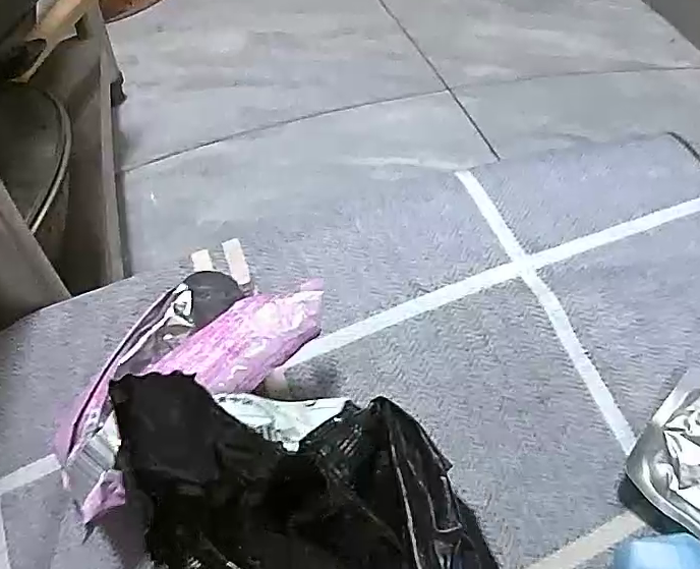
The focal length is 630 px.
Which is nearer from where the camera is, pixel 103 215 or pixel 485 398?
pixel 485 398

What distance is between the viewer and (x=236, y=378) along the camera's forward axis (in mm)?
196

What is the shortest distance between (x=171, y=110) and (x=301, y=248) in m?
0.559

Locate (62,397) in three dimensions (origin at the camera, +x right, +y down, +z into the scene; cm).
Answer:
(-12.1, 4.1, 23.8)

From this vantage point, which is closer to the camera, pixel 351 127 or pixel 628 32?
pixel 351 127

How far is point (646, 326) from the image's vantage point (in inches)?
9.43

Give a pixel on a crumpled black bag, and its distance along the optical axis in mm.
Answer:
(291, 529), 129 mm

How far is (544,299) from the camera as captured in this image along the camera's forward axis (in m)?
0.251

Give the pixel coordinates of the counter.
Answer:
[638, 245]

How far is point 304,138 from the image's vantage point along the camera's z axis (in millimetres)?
690

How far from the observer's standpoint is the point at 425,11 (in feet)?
2.857

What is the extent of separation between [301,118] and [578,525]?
0.607 m

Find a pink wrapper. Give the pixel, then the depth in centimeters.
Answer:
(222,358), 19.7 centimeters

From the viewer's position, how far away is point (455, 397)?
22.7 centimetres

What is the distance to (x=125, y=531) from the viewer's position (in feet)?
0.665

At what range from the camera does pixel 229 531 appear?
13.2cm

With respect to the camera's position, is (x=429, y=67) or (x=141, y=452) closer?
(x=141, y=452)

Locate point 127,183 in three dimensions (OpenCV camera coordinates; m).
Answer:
(-0.250, -0.122, 0.672)

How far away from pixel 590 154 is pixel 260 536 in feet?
0.851

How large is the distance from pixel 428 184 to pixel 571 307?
92 millimetres
